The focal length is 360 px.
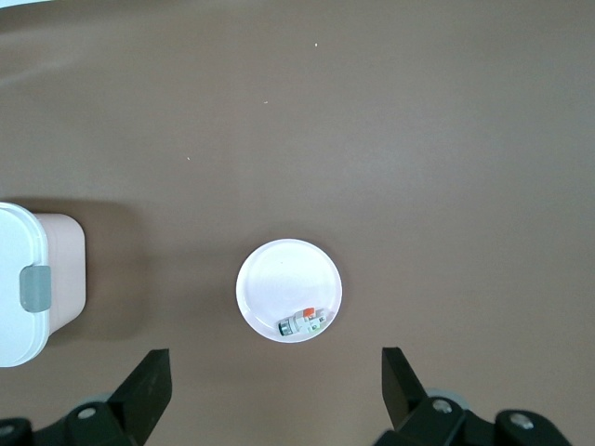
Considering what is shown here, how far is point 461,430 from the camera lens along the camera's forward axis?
0.314ft

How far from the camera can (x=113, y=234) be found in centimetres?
64.9

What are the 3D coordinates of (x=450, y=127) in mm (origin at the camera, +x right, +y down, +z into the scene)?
(256, -164, 608)

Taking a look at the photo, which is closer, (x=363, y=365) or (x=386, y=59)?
(x=386, y=59)

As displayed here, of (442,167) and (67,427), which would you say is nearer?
(67,427)

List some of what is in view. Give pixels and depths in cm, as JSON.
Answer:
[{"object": "pink plate", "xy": [279, 275], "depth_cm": 63.5}]

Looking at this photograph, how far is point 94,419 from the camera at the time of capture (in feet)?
0.333

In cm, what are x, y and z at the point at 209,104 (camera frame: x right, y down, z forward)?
(-15.7, -20.9, 62.4)

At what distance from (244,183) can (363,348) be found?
36.4 cm

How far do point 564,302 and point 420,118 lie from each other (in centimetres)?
40.8

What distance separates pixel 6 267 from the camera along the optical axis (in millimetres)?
499

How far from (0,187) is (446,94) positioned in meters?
0.812

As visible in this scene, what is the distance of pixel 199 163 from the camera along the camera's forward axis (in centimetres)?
63.3

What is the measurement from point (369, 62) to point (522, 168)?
1.036ft

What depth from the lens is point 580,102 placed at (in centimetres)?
59.5

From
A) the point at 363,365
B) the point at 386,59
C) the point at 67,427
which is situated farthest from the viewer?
the point at 363,365

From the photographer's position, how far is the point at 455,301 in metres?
0.630

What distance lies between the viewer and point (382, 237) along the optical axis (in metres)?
0.628
